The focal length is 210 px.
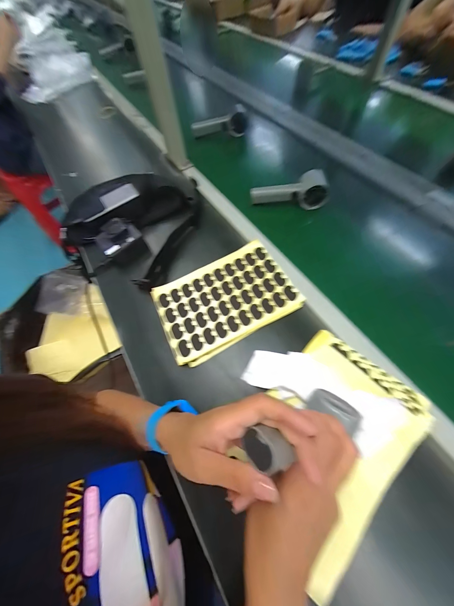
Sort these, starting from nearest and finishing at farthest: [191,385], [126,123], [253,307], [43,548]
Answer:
[43,548] < [191,385] < [253,307] < [126,123]

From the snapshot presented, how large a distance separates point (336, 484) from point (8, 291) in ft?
8.12

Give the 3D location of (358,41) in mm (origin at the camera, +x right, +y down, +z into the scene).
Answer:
(486, -964, 769)

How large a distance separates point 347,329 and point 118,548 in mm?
366

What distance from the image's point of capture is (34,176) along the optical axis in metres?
1.13

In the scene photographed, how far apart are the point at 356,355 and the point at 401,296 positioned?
0.51 metres

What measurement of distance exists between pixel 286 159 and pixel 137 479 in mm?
934

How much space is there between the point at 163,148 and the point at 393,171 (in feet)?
2.28

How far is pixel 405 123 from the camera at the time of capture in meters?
0.80

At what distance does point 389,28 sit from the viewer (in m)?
0.62

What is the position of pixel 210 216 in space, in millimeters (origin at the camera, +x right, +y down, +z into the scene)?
(-34, -184, 443)

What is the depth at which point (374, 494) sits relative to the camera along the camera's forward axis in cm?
22.9

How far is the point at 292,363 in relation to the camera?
1.007 feet

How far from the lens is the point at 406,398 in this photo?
270 mm

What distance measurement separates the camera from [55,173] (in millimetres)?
1060

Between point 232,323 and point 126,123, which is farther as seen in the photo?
point 126,123

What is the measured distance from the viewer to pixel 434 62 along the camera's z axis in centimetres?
65.8

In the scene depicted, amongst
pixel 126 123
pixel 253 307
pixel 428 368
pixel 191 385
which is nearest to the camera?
pixel 191 385

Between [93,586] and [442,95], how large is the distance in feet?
4.16

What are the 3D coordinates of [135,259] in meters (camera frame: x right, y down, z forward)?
(-0.197, -0.094, 0.448)

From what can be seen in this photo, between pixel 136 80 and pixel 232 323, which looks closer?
pixel 232 323

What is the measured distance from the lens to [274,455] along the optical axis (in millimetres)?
152

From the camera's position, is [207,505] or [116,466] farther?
[207,505]
